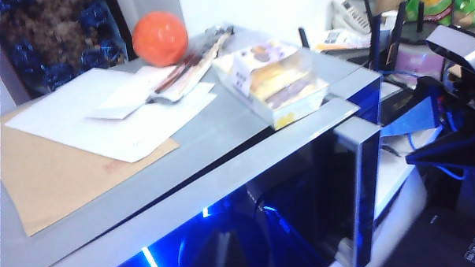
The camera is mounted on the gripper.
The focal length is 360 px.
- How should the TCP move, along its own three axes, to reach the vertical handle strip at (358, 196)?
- right: 0.118 meters, down: 0.216 meters, forward: 0.232 meters
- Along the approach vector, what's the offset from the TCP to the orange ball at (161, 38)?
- 0.395 meters
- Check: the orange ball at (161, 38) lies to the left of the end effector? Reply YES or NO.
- YES
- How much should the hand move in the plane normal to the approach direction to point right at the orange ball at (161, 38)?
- left: 0.127 meters, down: 0.090 meters
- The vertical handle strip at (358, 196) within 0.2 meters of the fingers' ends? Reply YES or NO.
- NO
